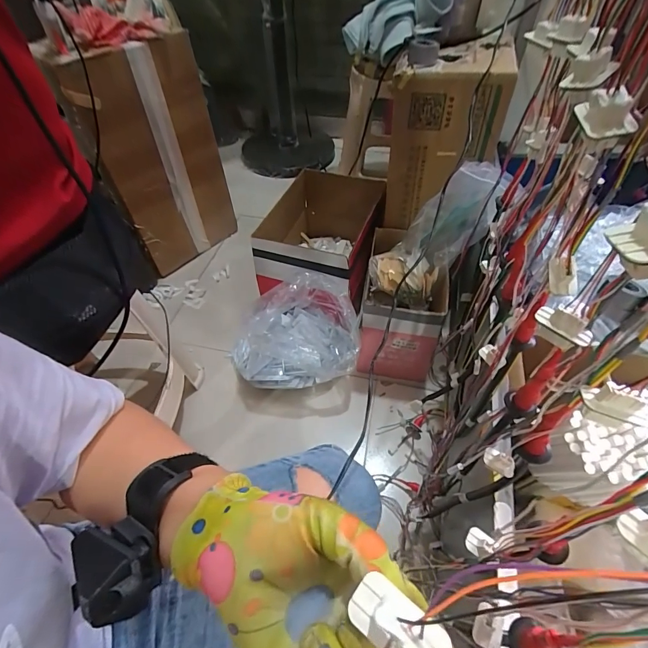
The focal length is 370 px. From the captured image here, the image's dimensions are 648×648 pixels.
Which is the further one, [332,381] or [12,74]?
[332,381]

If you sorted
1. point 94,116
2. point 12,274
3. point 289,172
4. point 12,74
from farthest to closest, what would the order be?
1. point 289,172
2. point 94,116
3. point 12,274
4. point 12,74

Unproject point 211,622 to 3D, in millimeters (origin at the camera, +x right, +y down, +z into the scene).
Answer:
(-109, 289, 358)

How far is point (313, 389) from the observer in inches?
35.75

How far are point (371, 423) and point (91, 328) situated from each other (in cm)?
60.7

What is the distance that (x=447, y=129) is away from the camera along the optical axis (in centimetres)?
77.3

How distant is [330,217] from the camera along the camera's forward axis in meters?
1.18

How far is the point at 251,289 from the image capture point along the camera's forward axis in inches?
43.79

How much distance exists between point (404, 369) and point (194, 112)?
0.85 m

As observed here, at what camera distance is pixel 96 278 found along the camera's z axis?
0.44 metres

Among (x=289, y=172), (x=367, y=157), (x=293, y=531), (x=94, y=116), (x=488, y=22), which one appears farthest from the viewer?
(x=367, y=157)

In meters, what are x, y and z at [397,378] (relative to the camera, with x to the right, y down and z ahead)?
(0.185, 0.138, 0.929)

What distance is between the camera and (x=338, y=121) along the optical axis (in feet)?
6.44

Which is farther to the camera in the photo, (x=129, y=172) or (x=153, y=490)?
(x=129, y=172)

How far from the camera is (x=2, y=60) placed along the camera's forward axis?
0.31m

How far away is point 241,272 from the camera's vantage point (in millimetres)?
1161

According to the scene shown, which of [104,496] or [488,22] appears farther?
[488,22]

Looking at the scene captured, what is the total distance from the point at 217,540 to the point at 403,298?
2.327 ft

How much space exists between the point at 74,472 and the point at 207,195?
105.7 centimetres

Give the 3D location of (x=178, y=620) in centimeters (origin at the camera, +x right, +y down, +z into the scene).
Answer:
(-13.8, 28.1, 35.1)

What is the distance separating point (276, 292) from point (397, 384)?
379mm

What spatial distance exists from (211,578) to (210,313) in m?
0.94

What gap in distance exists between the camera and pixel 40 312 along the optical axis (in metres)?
0.40
